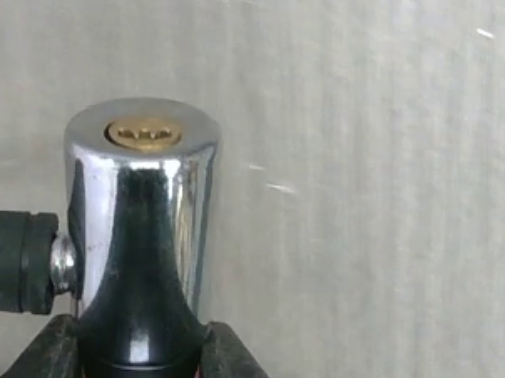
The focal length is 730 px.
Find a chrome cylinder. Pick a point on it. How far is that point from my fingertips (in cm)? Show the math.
Where the fingertips would meet: at (133, 332), depth ≈ 14.9 cm
Chrome cylinder: at (141, 141), depth ≈ 10.2 cm
Ahead = object depth - fingertip depth = 10.2 - 14.9 = -4.7 cm
Right of the fingertips ≈ 0.2 cm
Down from the fingertips ≈ -3.3 cm
Straight-line distance = sqrt(ahead^2 + right^2 + down^2) = sqrt((-4.7)^2 + 0.2^2 + (-3.3)^2) = 5.7 cm
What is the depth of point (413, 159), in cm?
21.8
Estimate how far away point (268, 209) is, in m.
0.228
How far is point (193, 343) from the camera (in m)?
0.123
